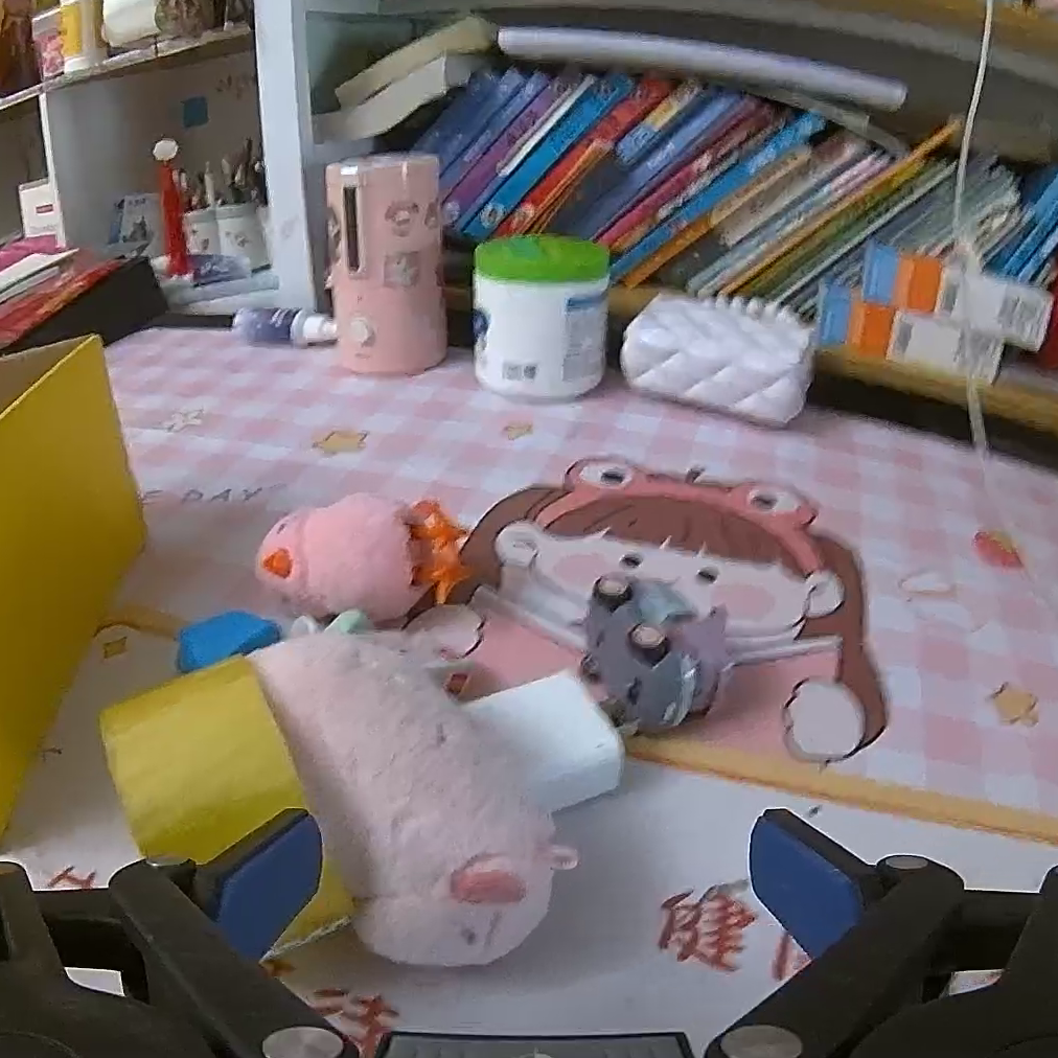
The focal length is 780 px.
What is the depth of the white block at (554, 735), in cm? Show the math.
Physical span ≈ 4.8 cm
Endpoints: (516, 687), (601, 795)
Apparent span = sqrt((601 - 516)^2 + (795 - 687)^2) = 137 px
Depth = focal length * physical span / apparent span = 780 * 4.8 / 137 = 27.3 cm
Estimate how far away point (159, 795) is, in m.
0.167
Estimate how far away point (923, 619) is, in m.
0.348
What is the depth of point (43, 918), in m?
0.072
